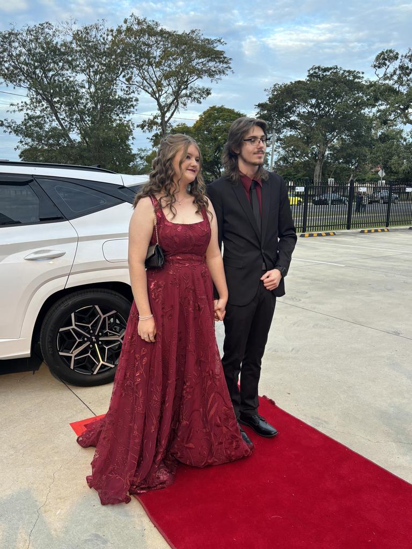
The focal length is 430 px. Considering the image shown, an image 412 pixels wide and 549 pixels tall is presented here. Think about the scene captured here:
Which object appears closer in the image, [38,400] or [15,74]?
[38,400]

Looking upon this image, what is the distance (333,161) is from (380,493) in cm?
4940

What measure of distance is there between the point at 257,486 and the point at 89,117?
29698 mm

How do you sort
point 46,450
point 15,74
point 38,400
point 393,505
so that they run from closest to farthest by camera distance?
point 393,505, point 46,450, point 38,400, point 15,74

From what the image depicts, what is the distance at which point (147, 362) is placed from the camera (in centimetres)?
229

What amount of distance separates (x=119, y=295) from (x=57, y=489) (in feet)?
4.89

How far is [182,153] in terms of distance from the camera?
2162mm

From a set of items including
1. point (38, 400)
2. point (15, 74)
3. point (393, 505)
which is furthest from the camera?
point (15, 74)

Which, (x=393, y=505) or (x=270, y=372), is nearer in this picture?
(x=393, y=505)

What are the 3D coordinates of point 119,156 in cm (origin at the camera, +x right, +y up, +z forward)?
(-589, 800, 2919)

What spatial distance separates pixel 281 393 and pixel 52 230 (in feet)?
7.10

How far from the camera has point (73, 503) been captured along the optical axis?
2176 mm

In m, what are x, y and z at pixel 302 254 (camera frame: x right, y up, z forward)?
(2.48, 0.51, 10.99)

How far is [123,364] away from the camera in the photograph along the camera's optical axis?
2338 mm

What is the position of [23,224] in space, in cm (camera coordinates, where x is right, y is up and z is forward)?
(-135, 37, 318)

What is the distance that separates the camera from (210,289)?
7.83 feet

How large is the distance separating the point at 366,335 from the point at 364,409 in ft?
5.59

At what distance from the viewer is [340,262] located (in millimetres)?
9508

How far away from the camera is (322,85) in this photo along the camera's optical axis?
4238 centimetres

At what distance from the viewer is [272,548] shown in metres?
1.88

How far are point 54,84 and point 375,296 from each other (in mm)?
26933

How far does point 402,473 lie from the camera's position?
2.44 m

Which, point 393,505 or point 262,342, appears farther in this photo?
point 262,342
